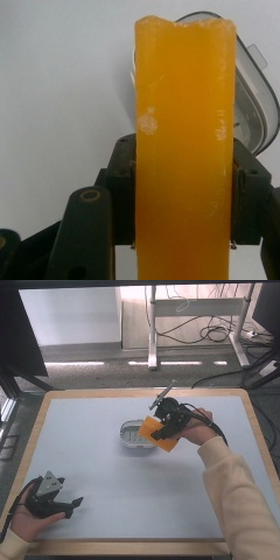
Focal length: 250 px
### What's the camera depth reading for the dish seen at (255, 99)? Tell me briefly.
Looks like 19.3 centimetres.

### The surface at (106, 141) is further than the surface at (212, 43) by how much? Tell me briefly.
The surface at (106, 141) is farther by 16.1 centimetres.

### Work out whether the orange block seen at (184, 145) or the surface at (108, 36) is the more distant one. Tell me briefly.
Probably the surface at (108, 36).

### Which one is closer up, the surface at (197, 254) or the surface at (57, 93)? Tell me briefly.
The surface at (197, 254) is closest.

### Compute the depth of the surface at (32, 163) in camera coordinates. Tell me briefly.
Close to 23.2 centimetres.

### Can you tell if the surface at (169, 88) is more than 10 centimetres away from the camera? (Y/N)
N

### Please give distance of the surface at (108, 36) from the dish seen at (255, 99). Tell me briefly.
Somewhere around 15.6 centimetres.

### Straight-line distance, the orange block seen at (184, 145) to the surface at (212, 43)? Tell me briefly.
It comes to 3.1 centimetres.

